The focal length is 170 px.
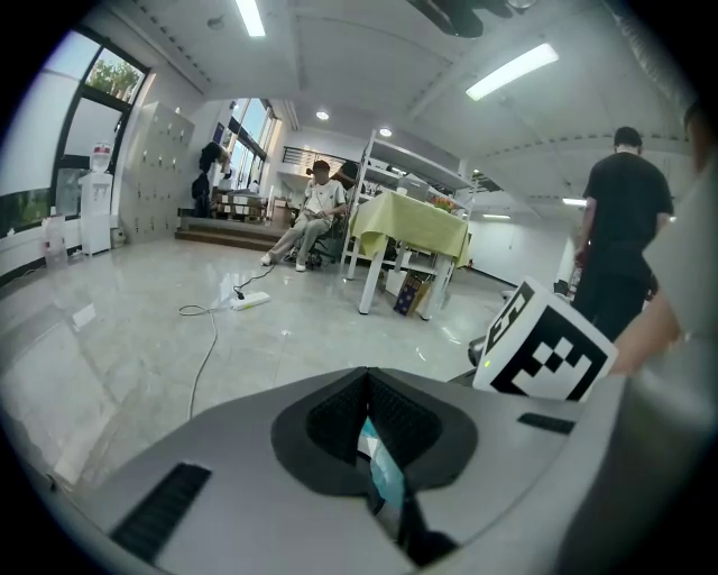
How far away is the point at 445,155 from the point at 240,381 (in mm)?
7004

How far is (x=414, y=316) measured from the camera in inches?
50.12

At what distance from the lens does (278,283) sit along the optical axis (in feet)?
4.033

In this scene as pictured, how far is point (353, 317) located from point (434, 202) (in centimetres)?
106.4

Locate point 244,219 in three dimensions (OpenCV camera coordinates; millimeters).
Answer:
(-2288, -1318, 2775)

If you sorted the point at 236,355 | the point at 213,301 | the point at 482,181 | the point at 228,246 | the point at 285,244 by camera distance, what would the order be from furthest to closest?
1. the point at 482,181
2. the point at 228,246
3. the point at 285,244
4. the point at 213,301
5. the point at 236,355

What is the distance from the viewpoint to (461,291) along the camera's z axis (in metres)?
2.704

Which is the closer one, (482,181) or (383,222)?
(383,222)

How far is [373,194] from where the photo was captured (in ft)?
7.256

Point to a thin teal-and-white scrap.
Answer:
[384,478]

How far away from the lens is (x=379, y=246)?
2.926 feet

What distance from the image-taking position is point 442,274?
1.125m

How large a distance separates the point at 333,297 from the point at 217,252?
61.59 inches

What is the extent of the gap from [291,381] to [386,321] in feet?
2.305

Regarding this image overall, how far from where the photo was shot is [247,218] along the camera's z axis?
2783 millimetres

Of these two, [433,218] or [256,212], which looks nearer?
[433,218]

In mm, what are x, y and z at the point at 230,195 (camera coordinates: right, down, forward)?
(-2459, -1712, 2477)

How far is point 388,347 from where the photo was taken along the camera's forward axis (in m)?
0.824
